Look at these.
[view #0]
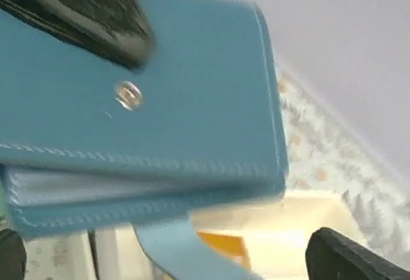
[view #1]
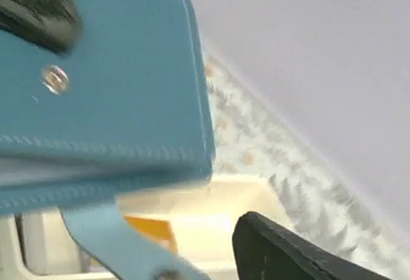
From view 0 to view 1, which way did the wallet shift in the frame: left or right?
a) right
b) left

b) left

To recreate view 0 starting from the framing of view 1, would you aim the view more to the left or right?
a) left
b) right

a) left

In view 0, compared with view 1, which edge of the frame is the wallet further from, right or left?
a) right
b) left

b) left

